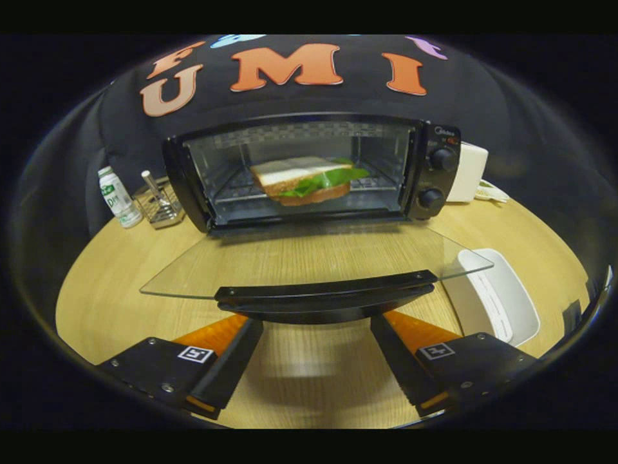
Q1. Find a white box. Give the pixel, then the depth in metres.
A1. (468, 171), 0.30 m

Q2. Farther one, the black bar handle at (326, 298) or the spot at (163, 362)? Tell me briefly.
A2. The black bar handle at (326, 298) is further.

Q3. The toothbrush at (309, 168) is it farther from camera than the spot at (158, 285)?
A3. I don't see any toothbrush in this image.

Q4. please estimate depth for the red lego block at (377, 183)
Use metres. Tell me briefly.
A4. I can't find the red lego block in this picture.

